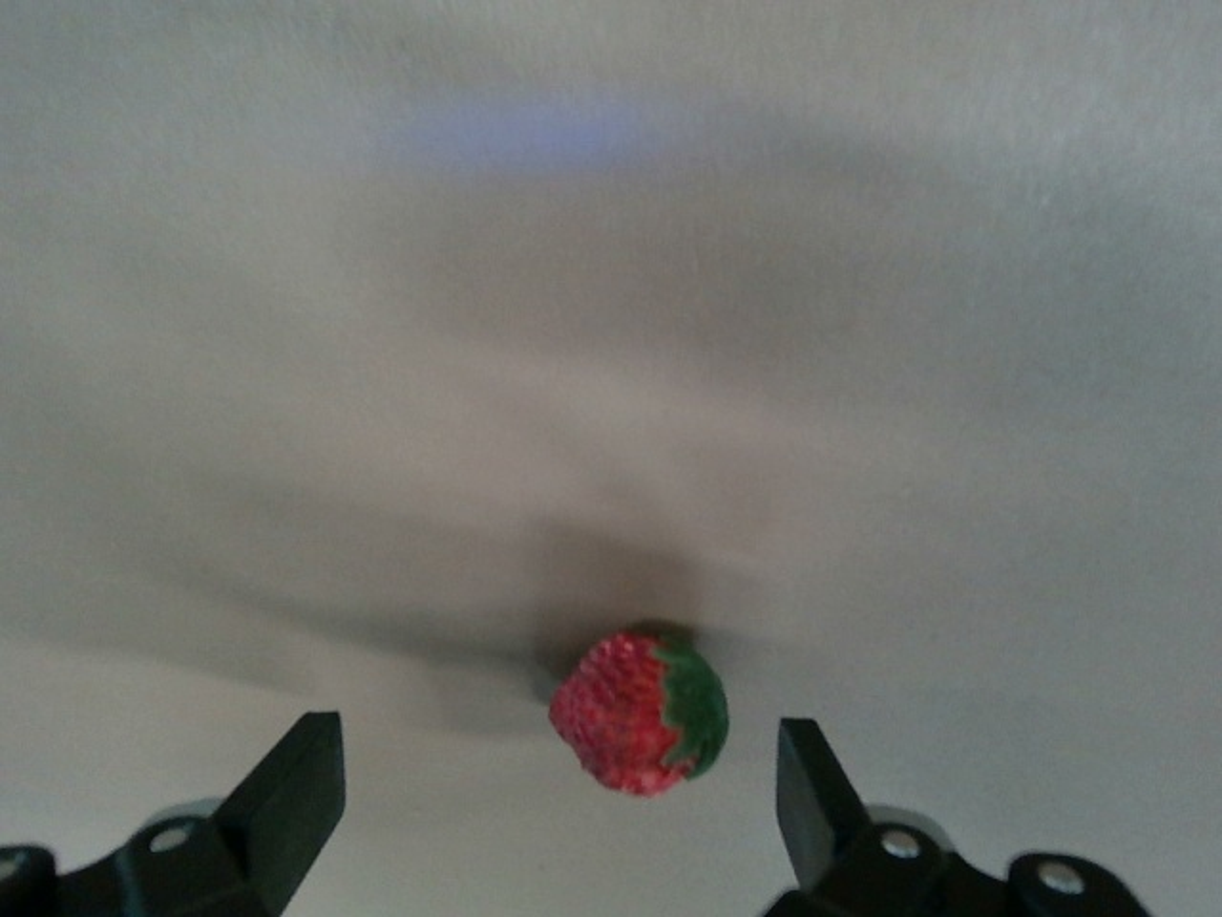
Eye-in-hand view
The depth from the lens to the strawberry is 0.145 m.
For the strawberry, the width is 0.032 m.
